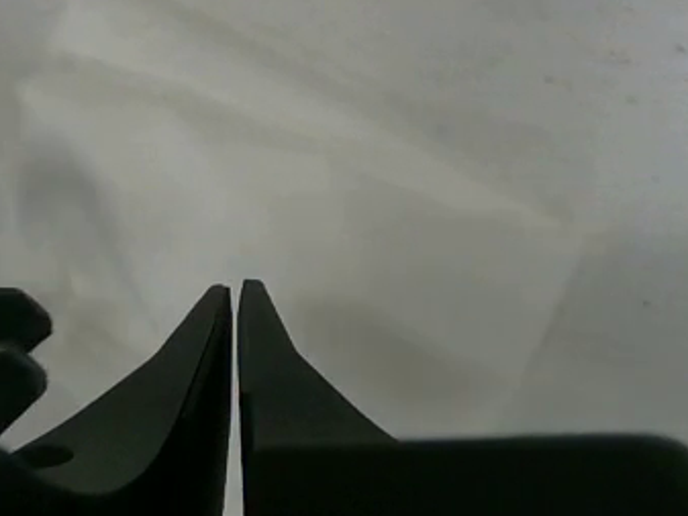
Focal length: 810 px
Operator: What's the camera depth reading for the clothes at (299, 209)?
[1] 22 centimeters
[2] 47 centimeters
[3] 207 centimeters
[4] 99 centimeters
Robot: 1
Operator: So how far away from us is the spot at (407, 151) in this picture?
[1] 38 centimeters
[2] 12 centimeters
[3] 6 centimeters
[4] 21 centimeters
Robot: 4
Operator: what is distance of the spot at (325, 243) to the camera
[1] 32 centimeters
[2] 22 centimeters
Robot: 2
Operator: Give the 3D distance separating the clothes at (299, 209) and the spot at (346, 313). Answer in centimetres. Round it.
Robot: 3 centimeters.
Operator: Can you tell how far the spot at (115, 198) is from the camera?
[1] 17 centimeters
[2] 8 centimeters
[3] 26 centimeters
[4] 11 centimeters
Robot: 3
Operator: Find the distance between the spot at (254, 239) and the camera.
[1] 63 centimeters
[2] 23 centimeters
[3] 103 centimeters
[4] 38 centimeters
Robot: 2
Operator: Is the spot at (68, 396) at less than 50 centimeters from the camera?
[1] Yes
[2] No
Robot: 1
